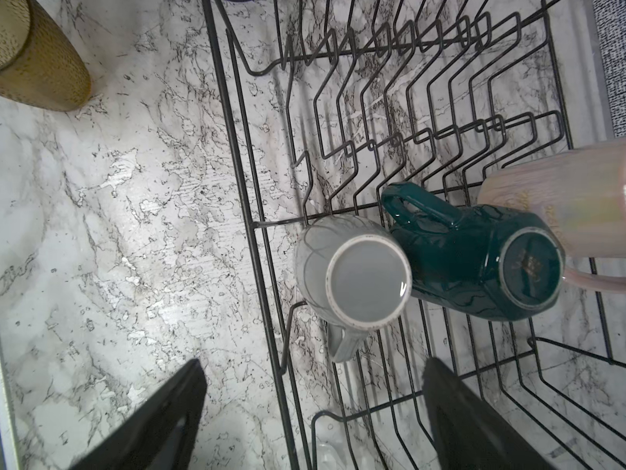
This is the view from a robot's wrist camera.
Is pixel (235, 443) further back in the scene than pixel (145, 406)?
yes
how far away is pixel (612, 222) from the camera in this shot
17.9 centimeters, roughly.
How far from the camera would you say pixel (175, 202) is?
Depth: 25.7 centimeters.
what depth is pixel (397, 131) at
It's roughly 29.9 centimeters from the lens.
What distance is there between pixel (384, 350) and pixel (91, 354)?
Looks like 28.4 centimeters.
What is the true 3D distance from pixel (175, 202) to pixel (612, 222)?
About 35.1 centimeters.
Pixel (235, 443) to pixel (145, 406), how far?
~24.2 centimeters
